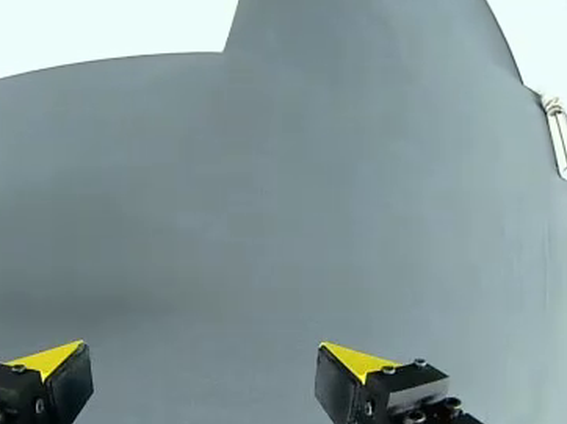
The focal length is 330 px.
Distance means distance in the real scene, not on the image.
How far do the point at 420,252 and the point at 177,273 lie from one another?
0.25m

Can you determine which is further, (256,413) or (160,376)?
(256,413)

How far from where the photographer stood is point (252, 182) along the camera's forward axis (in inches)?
11.11

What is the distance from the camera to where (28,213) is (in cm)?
21.6

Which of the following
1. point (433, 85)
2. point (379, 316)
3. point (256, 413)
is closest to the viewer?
point (256, 413)

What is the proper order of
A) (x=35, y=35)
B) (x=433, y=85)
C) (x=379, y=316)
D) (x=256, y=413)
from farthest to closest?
(x=433, y=85), (x=379, y=316), (x=256, y=413), (x=35, y=35)

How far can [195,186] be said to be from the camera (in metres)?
0.27

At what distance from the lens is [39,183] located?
222mm

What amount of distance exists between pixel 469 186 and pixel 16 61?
0.50 metres

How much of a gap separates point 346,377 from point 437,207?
12.36 inches

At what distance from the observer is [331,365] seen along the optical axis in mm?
96

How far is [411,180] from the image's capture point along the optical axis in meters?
0.34

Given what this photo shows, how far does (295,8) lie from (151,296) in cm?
33.7

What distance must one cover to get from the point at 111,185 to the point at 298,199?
6.29 inches

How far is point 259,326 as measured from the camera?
268 millimetres

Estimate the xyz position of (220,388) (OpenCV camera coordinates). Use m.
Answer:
(-0.048, 0.151, 0.250)

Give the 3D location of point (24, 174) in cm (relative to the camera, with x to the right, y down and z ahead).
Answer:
(-21.6, -3.7, 21.8)

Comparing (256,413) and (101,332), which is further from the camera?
(256,413)

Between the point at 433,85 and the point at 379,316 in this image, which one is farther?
the point at 433,85

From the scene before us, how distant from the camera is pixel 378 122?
0.34m

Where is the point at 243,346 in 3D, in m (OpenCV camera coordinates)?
(-0.030, 0.113, 0.262)

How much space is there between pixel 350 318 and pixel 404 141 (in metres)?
0.20

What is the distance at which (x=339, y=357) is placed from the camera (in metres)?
0.10
